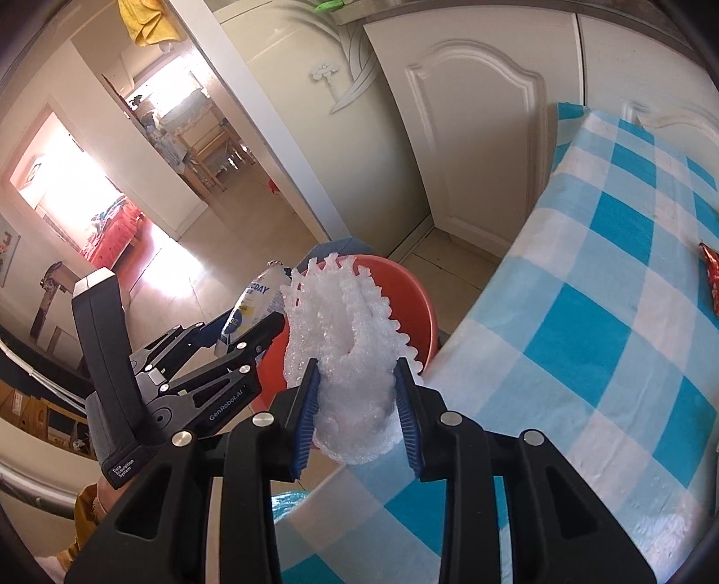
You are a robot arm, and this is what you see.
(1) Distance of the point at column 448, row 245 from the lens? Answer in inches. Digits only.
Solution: 35.1
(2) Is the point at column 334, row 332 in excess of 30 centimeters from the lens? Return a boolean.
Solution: false
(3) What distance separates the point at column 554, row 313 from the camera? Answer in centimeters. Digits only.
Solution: 13.2
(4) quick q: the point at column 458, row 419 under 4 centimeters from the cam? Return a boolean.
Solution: false
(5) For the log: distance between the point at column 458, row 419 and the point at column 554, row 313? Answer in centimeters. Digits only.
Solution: 10.5
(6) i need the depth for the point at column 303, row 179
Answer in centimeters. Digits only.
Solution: 54.1
